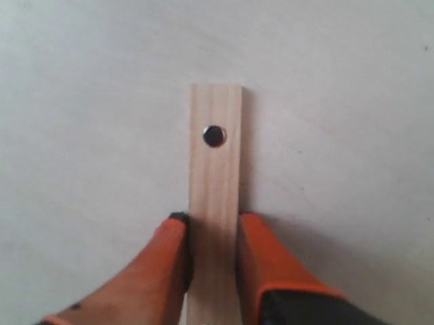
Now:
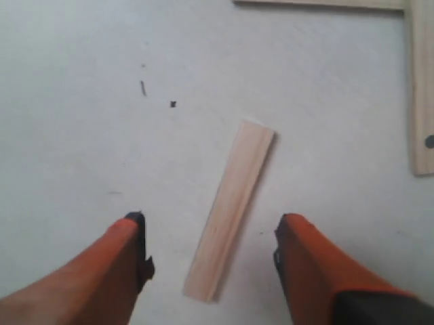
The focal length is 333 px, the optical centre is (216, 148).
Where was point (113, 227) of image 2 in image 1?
on the gripper
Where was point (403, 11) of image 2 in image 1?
out of view
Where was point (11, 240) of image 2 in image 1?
out of view
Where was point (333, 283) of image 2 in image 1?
on the gripper
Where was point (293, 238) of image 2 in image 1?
on the gripper
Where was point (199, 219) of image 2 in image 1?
out of view
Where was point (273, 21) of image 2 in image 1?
out of view
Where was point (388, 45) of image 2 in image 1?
out of view
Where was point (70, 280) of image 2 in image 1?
on the gripper
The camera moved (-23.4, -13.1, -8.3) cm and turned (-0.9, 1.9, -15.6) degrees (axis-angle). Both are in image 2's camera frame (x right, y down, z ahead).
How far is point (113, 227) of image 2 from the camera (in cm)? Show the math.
Match in image 1: it moves with the camera, so can't triangulate
Estimated depth ≈ 10.0 cm
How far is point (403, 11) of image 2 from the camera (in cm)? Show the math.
Match in image 1: out of view, so can't triangulate
Estimated depth ≈ 17.0 cm
